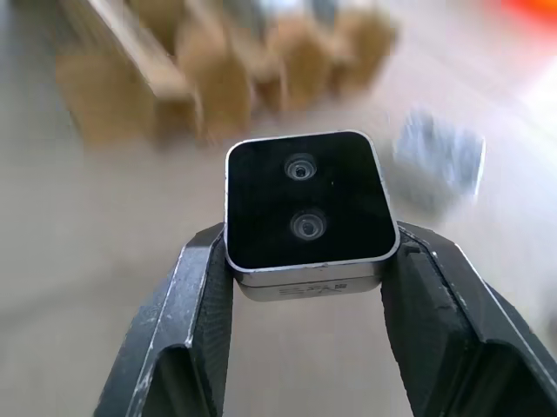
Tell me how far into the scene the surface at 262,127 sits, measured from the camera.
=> Around 176 millimeters.
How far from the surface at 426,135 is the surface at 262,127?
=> Around 80 millimeters.
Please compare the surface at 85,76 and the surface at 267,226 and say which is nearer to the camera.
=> The surface at 267,226.
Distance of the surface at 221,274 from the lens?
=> Around 77 millimeters.
